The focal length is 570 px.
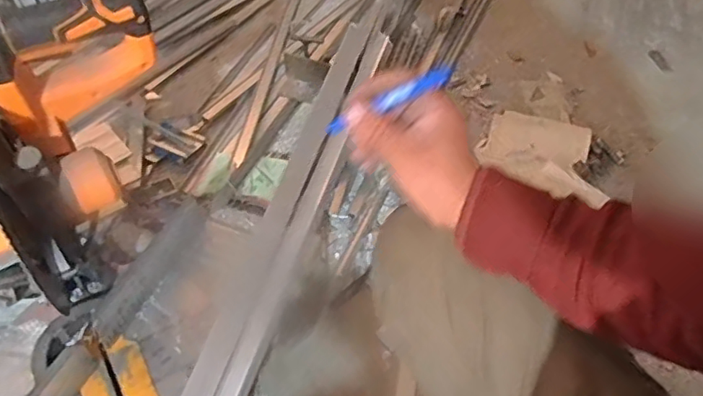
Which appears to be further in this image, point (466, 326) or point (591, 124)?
point (591, 124)

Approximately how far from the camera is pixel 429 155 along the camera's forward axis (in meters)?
0.401

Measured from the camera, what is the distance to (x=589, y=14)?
1.588m

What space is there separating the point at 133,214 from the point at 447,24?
0.959m

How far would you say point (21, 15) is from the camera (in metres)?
0.509

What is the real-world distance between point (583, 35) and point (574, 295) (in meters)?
1.318

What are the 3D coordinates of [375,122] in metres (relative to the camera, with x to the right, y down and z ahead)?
(0.018, -0.054, 0.405)

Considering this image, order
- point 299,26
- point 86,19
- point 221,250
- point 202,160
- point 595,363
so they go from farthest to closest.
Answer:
point 299,26
point 202,160
point 221,250
point 86,19
point 595,363

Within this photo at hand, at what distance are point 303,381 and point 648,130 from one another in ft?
3.083

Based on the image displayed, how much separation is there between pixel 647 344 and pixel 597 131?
3.107 feet

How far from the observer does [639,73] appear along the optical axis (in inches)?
54.77

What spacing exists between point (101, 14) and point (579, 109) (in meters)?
1.086

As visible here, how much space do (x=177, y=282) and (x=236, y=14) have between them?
0.920 metres

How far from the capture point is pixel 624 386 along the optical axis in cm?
43.9

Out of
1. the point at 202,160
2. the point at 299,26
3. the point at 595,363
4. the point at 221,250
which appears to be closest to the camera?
the point at 595,363

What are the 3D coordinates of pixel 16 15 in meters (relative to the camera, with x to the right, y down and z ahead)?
(-0.289, -0.157, 0.509)

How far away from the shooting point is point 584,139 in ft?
3.921

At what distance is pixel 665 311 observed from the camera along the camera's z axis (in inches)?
14.11

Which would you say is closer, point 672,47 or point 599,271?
point 599,271

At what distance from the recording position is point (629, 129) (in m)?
1.262

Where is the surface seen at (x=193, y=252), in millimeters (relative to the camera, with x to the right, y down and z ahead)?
(-233, 82, 848)

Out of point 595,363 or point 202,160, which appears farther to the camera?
point 202,160

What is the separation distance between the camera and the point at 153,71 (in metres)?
1.349
